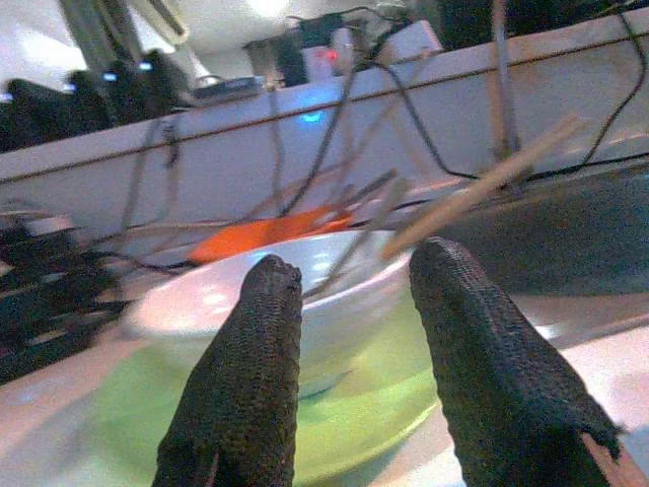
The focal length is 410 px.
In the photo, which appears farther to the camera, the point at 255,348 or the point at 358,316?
the point at 358,316

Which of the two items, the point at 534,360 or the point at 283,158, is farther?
the point at 283,158

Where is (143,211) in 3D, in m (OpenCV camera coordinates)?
(-0.285, -0.051, 0.629)

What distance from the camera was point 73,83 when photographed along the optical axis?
0.649 metres

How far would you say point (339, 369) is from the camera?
0.208 m

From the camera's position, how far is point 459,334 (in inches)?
2.88

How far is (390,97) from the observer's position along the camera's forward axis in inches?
24.60

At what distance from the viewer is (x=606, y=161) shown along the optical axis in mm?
694

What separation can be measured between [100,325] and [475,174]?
0.573 meters

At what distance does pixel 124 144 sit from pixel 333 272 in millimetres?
491

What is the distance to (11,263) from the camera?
530 millimetres

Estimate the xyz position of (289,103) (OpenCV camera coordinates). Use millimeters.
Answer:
(-58, -210, 611)

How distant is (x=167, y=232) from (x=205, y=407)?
61.8cm

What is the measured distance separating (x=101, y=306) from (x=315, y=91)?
1.362 feet

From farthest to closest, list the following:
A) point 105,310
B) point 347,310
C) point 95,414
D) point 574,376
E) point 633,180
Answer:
point 633,180 → point 105,310 → point 95,414 → point 347,310 → point 574,376

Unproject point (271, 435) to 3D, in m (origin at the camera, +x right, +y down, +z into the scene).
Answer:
(-0.009, 0.029, 0.063)

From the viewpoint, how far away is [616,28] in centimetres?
63.1

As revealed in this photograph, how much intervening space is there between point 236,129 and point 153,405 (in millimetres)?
480

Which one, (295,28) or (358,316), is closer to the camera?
(358,316)

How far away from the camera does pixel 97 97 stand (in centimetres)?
65.3

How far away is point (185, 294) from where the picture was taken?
249 mm

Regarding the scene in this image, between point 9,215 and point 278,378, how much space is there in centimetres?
71.2

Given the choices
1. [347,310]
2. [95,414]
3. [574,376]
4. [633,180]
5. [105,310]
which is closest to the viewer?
[574,376]
